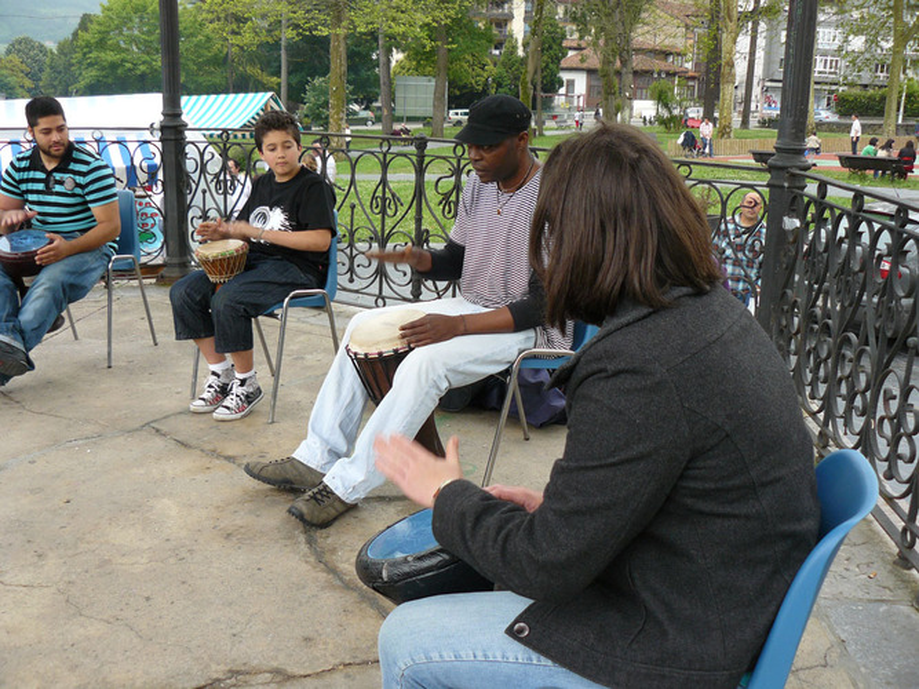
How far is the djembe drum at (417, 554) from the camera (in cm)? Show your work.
Opposite edges: (419, 510), (488, 591)
Real span ≈ 22.3 cm
Span in the image = √((488 − 419)² + (591 − 510)²) = 106 px
Focal length ≈ 880 px
Distance from the camera = focal length × real span ÷ span in the image = 880 × 22.3 ÷ 106 = 185.1 cm
